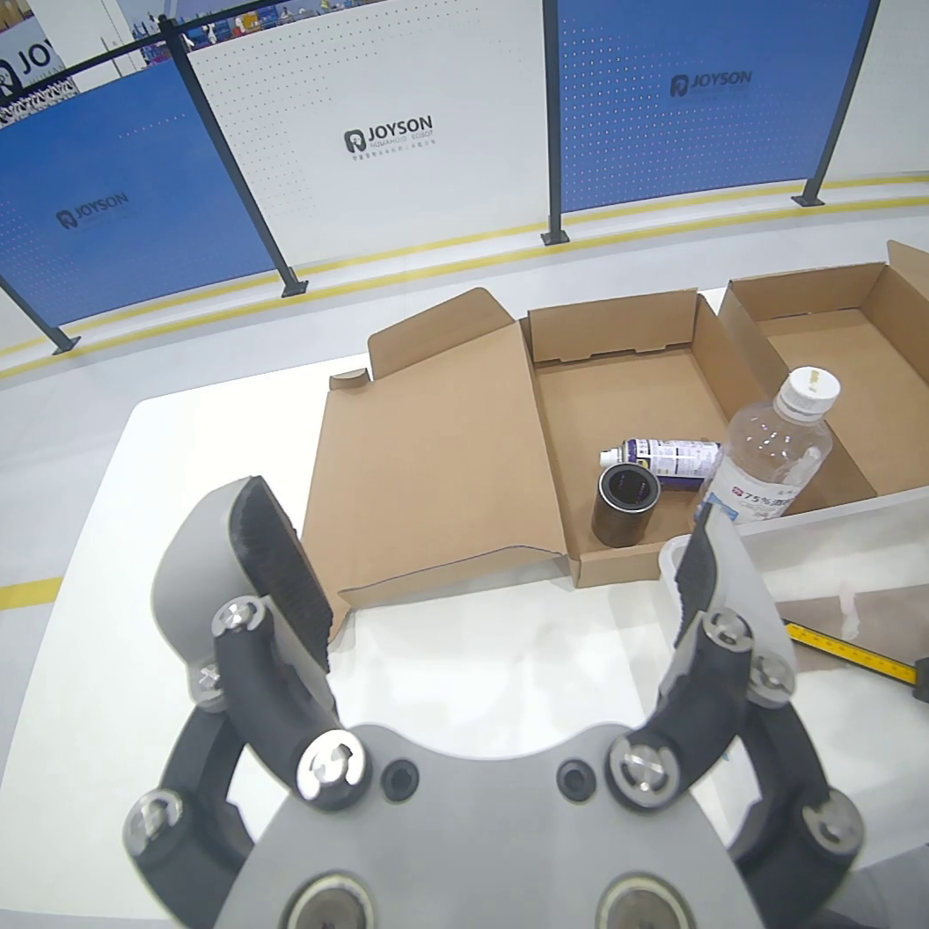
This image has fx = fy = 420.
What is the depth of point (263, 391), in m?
0.59
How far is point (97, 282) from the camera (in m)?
2.18
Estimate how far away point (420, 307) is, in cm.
205.6
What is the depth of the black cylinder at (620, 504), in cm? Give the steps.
True span ≈ 4.8 cm
Endpoints: (595, 500), (654, 511)
Span in the image = √((654 - 595)² + (511 - 500)²) = 60 px
Distance = focal length × true span / span in the image = 420 × 4.8 / 60 = 33.6 cm
